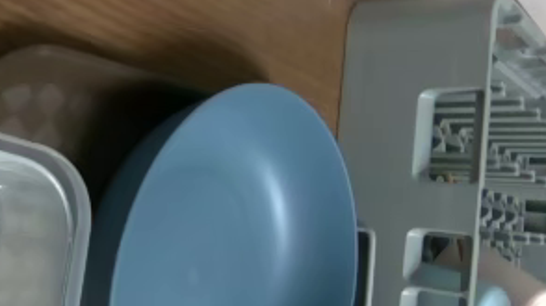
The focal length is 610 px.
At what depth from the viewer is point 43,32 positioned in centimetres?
25.3

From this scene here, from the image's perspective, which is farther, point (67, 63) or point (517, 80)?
point (517, 80)

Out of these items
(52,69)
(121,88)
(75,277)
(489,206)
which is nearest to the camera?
(75,277)

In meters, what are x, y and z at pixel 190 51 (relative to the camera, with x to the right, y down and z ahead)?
(-0.047, -0.056, 0.333)

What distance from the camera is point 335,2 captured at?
466 millimetres

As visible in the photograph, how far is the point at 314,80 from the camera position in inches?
17.52

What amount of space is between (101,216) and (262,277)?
15.3 cm

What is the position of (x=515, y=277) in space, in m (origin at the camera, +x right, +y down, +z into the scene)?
(0.192, 0.102, 0.530)

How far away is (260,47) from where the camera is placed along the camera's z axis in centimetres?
39.0

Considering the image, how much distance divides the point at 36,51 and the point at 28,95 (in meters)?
0.019

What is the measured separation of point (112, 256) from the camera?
231 millimetres

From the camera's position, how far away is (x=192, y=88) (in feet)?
1.052

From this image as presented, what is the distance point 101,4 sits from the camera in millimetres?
279

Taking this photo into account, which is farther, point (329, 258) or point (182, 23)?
point (329, 258)

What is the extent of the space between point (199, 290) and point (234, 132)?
9.1 cm

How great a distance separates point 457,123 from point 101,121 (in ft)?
0.837

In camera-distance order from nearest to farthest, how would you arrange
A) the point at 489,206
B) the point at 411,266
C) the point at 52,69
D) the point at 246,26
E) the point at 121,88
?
the point at 52,69 < the point at 121,88 < the point at 246,26 < the point at 411,266 < the point at 489,206

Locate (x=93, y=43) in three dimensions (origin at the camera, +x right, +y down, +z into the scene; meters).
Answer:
(-0.084, -0.052, 0.276)

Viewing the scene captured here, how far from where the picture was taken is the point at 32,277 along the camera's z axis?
154mm

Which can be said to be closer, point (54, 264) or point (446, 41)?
point (54, 264)

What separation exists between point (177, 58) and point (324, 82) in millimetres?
157

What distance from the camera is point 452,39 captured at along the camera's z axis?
44.0cm

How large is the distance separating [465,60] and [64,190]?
343 mm
